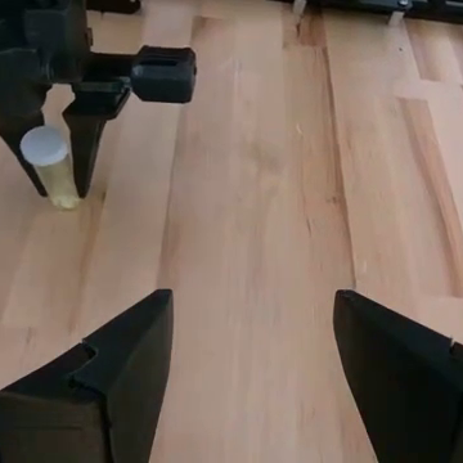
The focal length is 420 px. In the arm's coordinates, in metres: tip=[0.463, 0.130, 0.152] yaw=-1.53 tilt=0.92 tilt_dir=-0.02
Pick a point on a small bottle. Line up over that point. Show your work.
Small bottle: at (44, 147)
Going straight down, the gripper lands at: (217, 409)
Offset right in the picture ≈ -0.113 m
Offset up in the picture ≈ 0.140 m
Picture right, in the arm's axes = (cos(yaw), sin(yaw)) = (cos(-1.53), sin(-1.53)) = (0.041, -0.999)
Picture up, in the arm's axes = (-sin(yaw), cos(yaw)) = (0.999, 0.041)
Move = offset right * picture right + offset up * picture up = -0.113 * (0.041, -0.999) + 0.140 * (0.999, 0.041) = (0.135, 0.119) m
Goal = tip + move = (0.463, 0.130) + (0.135, 0.119) = (0.598, 0.249) m
Distance to move = sqrt(0.135^2 + 0.119^2) = 0.180 m
Lined up to begin with (within 0.02 m)? 0.180 >= 0.02, so no
